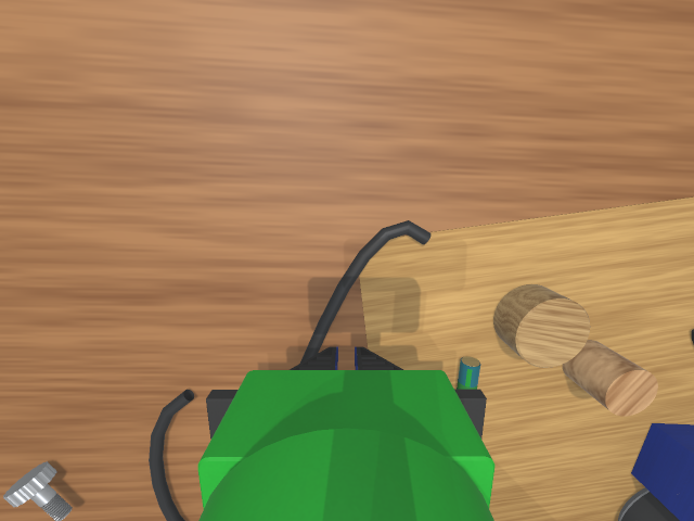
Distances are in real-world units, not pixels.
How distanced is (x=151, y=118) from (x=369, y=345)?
0.150 m

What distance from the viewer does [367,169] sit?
0.143 m

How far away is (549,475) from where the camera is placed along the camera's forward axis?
0.197 meters

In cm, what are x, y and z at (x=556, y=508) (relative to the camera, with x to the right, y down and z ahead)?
(14.3, 16.9, 20.5)

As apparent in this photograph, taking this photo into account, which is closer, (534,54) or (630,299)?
(534,54)

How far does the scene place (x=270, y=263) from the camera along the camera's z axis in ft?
0.497

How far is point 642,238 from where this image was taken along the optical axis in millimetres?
159

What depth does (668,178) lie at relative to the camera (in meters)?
0.152

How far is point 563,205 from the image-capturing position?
0.153 meters

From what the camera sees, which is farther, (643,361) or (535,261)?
(643,361)

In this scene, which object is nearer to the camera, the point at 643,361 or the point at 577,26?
the point at 577,26

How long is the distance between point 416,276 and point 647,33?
149 millimetres

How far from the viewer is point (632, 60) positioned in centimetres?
13.7

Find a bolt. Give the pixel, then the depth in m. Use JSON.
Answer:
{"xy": [39, 492], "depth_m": 0.164}

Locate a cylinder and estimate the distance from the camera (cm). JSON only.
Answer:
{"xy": [541, 325], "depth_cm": 14.3}

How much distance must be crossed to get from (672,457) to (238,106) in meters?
0.306

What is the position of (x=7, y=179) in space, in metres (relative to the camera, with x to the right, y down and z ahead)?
(-0.152, -0.036, 0.135)

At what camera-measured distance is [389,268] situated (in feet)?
0.509

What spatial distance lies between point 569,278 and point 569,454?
121 millimetres
